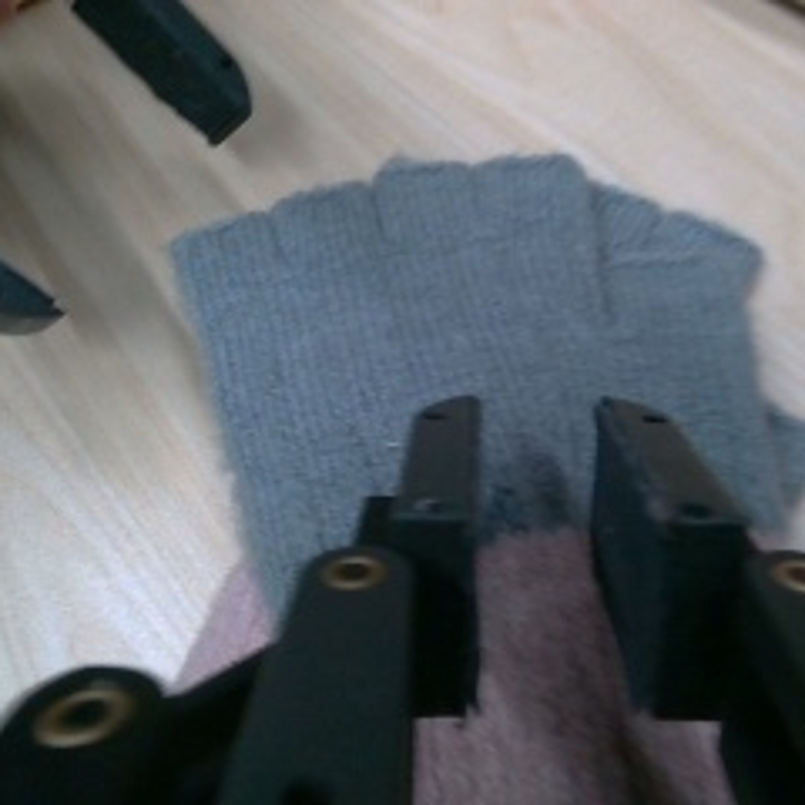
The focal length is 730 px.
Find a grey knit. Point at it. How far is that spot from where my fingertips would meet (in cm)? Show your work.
Where the fingertips would meet: pixel (522, 444), depth ~ 11.2 cm
Grey knit: pixel (494, 280), depth ~ 16.0 cm
Ahead = object depth - fingertip depth = 16.0 - 11.2 = 4.8 cm
Right of the fingertips ~ -0.2 cm
Down from the fingertips ~ -3.3 cm
Total distance = sqrt(ahead**2 + right**2 + down**2) = sqrt(4.8**2 + (-0.2)**2 + (-3.3)**2) = 5.8 cm
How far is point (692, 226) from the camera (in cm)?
17.2
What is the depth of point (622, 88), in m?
0.198
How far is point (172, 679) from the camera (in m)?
0.132
